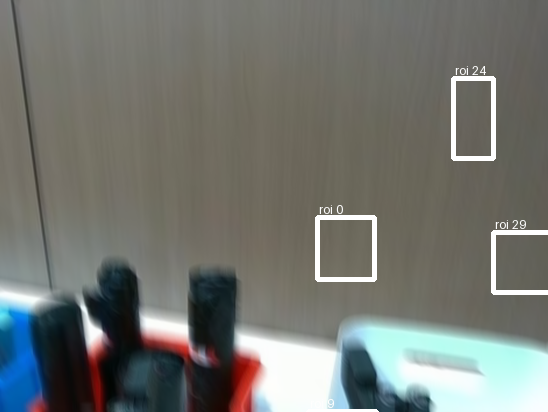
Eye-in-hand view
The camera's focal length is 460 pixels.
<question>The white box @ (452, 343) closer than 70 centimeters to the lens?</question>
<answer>Yes</answer>
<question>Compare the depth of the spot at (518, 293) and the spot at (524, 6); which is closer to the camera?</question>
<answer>spot at (524, 6)</answer>
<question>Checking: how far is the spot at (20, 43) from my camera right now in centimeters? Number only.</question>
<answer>61.2</answer>
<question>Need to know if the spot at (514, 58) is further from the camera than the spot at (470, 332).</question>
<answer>No</answer>
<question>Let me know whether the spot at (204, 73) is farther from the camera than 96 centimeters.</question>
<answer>No</answer>
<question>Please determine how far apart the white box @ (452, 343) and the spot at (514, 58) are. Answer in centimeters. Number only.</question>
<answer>29.1</answer>
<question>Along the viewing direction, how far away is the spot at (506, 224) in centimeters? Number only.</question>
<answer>52.7</answer>
